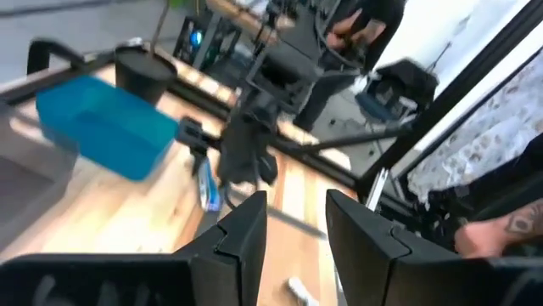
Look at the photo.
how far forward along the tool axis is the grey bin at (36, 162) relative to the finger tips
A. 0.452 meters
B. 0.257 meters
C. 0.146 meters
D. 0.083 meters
B. 0.257 meters
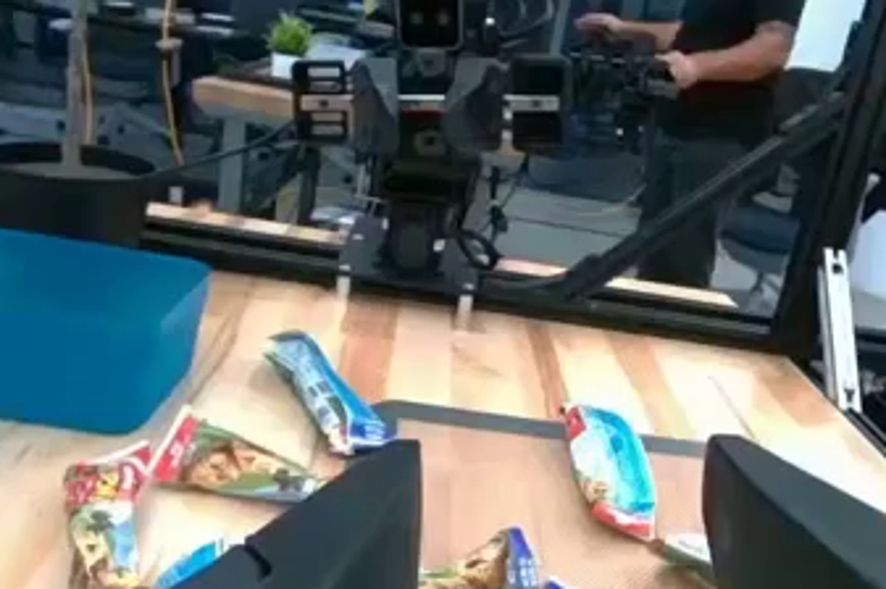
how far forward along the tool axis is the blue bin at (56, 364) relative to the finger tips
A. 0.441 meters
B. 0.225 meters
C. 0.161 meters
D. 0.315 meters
D. 0.315 meters
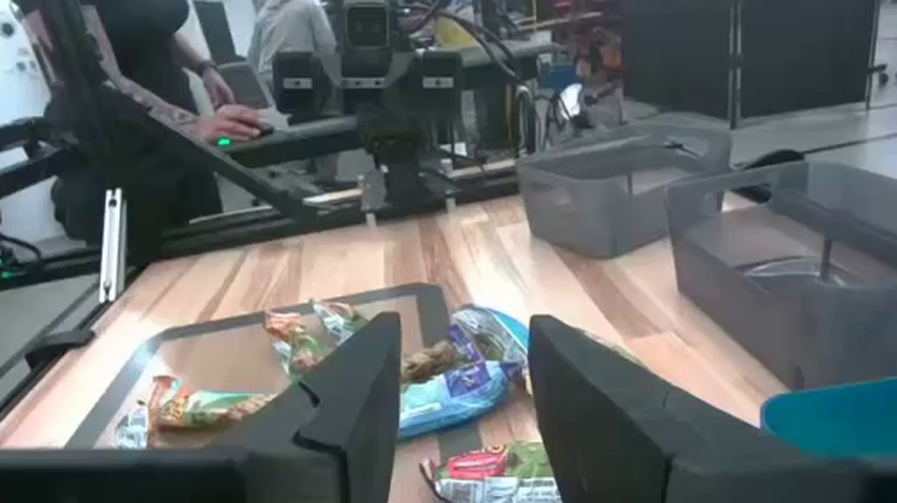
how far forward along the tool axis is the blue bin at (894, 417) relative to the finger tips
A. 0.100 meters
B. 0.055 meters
A. 0.100 meters
